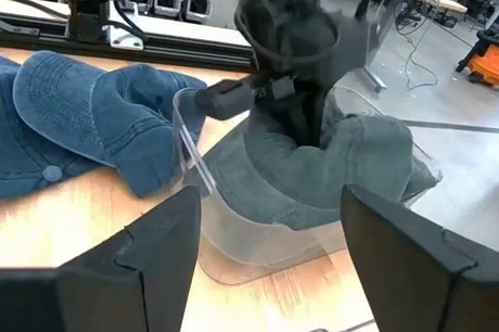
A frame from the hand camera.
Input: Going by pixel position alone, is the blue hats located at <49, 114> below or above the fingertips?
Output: above
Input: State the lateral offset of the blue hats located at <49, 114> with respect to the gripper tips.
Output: 19.8 centimetres left
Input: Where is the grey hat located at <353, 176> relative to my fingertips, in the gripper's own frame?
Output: 9.0 centimetres right, 8.0 centimetres down, 17.4 centimetres forward
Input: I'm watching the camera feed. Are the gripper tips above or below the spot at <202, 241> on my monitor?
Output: above
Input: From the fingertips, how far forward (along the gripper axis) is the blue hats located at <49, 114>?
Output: 24.1 centimetres
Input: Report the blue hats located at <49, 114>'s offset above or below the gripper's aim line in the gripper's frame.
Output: 4.5 centimetres down
